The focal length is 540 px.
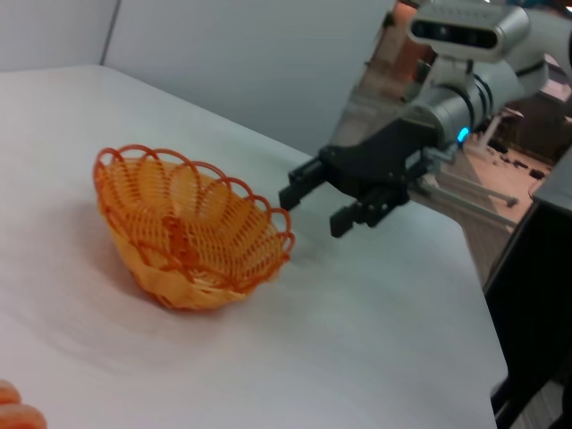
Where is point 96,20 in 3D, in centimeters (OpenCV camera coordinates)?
(-24.7, -26.5, 73.8)

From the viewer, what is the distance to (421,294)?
1.607ft

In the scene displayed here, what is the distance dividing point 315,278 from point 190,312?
0.442ft

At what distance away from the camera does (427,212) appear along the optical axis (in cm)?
74.6

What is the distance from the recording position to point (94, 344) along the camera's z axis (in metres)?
0.280

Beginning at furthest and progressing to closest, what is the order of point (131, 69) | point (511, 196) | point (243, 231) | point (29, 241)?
point (511, 196) > point (131, 69) > point (243, 231) > point (29, 241)

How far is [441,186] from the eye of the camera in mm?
3992

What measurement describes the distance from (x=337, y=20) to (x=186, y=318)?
61.2cm

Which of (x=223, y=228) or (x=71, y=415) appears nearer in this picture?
(x=71, y=415)

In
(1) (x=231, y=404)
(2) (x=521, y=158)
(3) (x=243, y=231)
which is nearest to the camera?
(1) (x=231, y=404)

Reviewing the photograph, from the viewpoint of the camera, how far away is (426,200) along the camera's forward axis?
366.7 centimetres

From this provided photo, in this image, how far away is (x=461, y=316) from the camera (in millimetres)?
477

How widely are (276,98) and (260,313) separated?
547 millimetres

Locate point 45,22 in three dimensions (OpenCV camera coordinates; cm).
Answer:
(-27.4, -22.7, 64.1)

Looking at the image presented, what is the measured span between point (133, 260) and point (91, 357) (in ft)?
0.206

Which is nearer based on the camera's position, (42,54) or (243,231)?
(243,231)

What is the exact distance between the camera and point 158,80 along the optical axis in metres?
0.827

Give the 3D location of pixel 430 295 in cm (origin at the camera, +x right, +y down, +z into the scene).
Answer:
(13.6, 7.1, 49.5)

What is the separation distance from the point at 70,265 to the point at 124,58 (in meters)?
0.555

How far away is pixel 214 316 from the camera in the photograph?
1.115ft

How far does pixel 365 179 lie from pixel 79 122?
12.09 inches

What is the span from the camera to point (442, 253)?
0.613m

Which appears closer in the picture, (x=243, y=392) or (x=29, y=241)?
(x=243, y=392)
